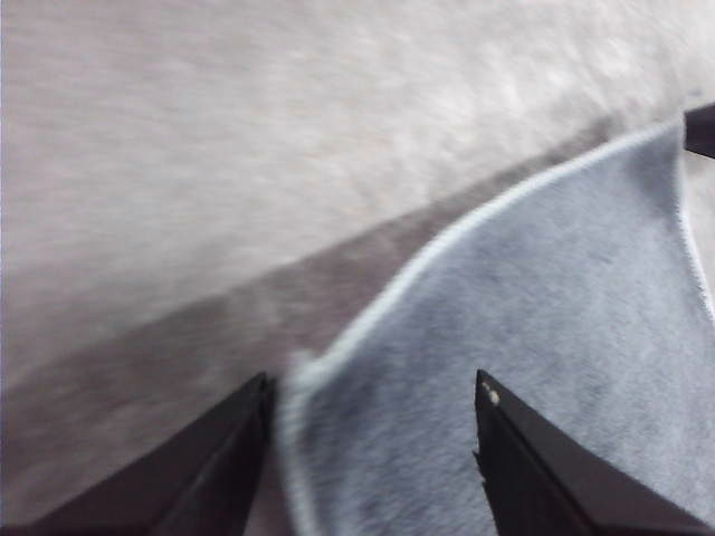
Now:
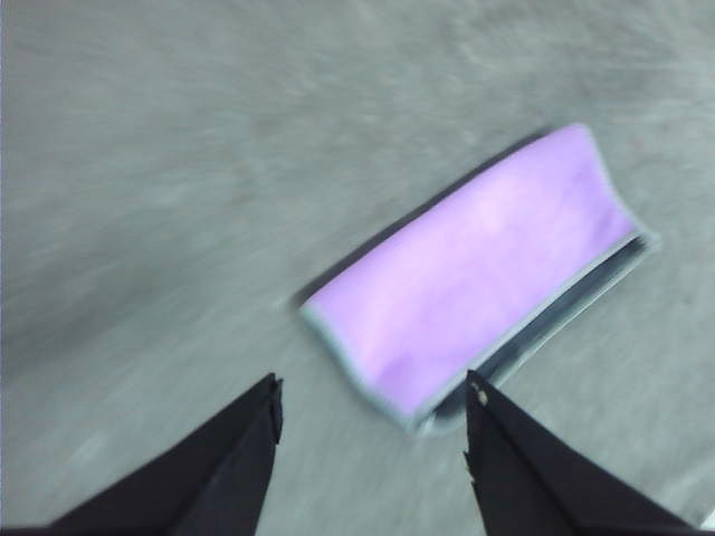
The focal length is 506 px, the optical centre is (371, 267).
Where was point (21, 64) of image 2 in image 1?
out of view
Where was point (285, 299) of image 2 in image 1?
out of view
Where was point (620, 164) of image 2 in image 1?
out of view
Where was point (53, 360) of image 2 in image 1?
out of view
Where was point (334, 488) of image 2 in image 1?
out of view
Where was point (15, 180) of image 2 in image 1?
out of view
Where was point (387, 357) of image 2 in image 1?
out of view
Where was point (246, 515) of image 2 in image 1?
on the gripper
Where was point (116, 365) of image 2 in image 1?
out of view
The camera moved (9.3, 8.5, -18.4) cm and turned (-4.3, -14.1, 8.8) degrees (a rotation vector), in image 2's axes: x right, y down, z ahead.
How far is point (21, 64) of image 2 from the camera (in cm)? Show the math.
In image 1: out of view, so can't triangulate
Depth ≈ 28.8 cm
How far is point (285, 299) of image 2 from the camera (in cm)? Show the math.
In image 1: out of view, so can't triangulate
Depth ≈ 31.1 cm
